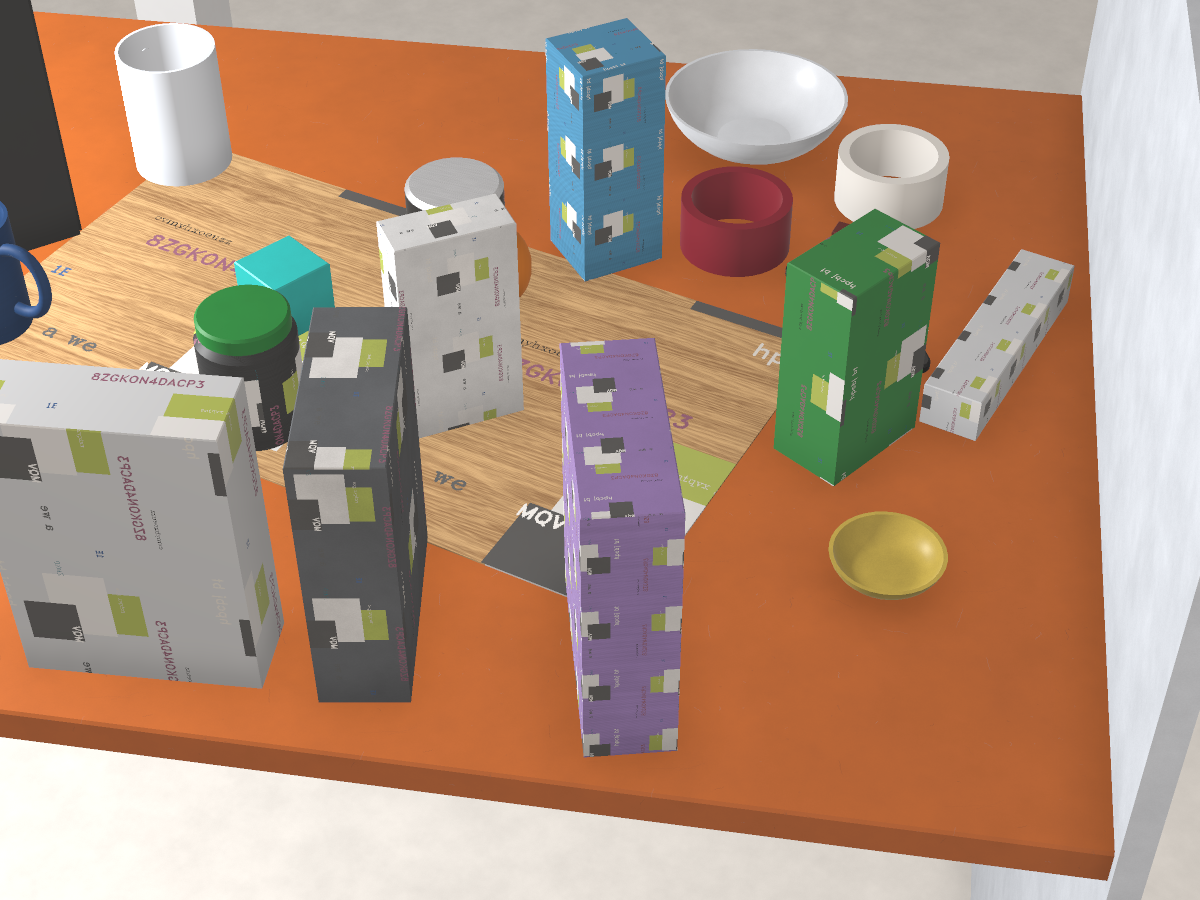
Which of pixel (x=329, y=889) or the box at (x=996, y=345) is the shorter distance from the camera? the box at (x=996, y=345)
Depth reading at pixel (x=569, y=234) in metres? 1.59 m
Quick one: depth of the cube at (x=290, y=277) in metres? 1.51 m
From this vantage point, how far off is pixel (x=97, y=564) in metres? 1.20 m
I'd like the distance from the camera to pixel (x=511, y=342). (in metres) 1.42 m
Quick one: depth of pixel (x=434, y=202) in metres? 1.62 m
In this picture, how far from the camera is pixel (x=113, y=615) in metres? 1.23 m
